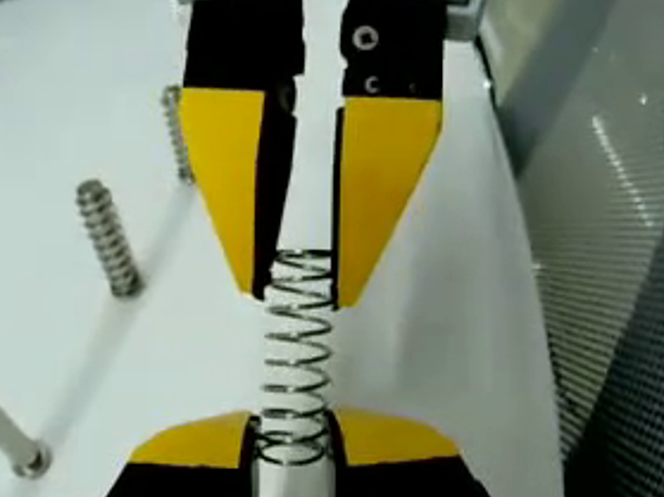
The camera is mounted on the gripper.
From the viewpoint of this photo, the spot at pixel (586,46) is 279 millimetres away.
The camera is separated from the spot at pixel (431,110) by 96 millimetres.
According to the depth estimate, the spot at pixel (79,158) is 322 millimetres from the camera.
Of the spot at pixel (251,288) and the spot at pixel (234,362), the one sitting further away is the spot at pixel (234,362).
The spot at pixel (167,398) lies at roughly 181 millimetres from the camera.
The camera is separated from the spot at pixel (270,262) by 116 millimetres.
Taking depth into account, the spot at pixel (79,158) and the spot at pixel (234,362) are 218 millimetres apart.
